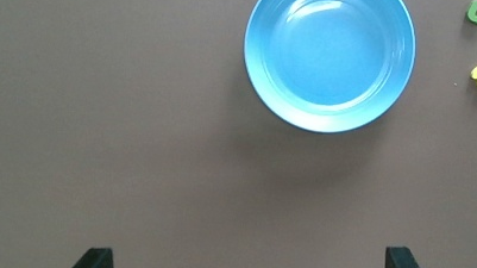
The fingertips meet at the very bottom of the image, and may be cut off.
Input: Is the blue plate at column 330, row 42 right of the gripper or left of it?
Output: right
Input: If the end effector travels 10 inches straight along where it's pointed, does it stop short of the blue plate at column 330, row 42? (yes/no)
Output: yes
